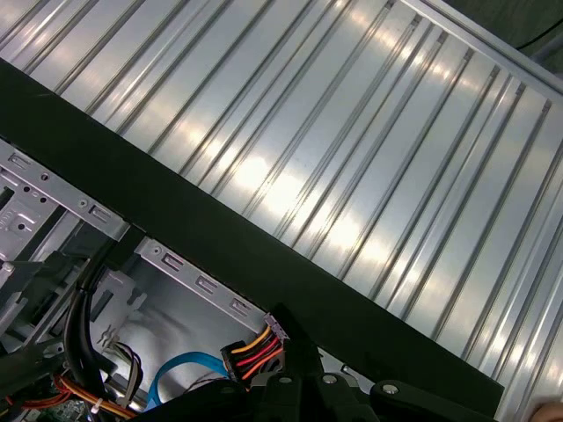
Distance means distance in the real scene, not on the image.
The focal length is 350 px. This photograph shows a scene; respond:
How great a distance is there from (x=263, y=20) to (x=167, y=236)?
0.335m

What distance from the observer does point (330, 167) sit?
39.0cm

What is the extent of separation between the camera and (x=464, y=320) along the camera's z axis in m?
0.379

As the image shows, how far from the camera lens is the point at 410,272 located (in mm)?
382

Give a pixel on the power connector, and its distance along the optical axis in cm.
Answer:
(256, 349), 18.6 cm

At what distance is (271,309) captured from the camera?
184 mm

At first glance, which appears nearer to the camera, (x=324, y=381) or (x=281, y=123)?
(x=324, y=381)

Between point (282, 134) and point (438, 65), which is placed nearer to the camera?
point (282, 134)

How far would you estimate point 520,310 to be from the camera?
0.389 metres

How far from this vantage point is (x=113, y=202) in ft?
0.610

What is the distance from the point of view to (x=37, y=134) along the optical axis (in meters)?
0.186

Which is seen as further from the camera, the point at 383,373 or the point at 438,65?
the point at 438,65

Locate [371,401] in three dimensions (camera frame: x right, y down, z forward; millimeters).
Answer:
(29, 60, 111)

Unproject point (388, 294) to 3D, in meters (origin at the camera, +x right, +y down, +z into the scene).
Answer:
(0.115, 0.086, 0.375)

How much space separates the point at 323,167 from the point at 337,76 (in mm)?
116

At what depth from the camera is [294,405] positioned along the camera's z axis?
0.092m

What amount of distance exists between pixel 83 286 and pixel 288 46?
34.2 cm

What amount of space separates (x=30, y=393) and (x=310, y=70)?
41.6 cm
